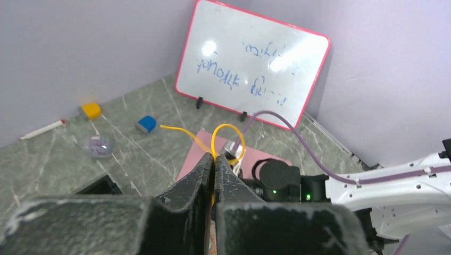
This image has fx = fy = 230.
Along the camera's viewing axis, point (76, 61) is 0.570 m out.
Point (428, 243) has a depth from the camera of 0.649 m.
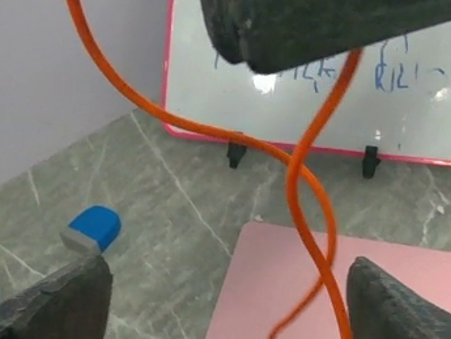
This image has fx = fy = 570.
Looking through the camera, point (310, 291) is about 0.527 m away.
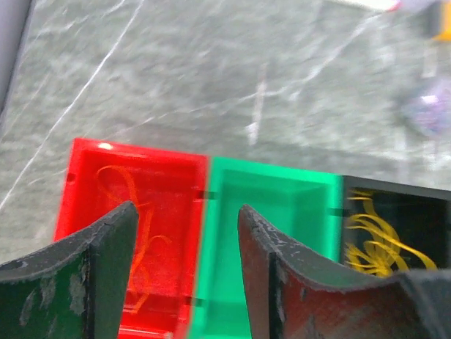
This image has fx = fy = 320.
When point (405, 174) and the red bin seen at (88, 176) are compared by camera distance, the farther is point (405, 174).
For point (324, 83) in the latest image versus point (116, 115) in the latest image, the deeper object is point (324, 83) in the latest image.
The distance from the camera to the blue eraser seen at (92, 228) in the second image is 0.580 m.
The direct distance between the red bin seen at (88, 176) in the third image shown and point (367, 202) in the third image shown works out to 0.305 m.
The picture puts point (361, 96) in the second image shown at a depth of 0.611 m.
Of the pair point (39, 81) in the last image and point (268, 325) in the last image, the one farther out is point (39, 81) in the last image.
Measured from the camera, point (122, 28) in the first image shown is 0.589 m away.
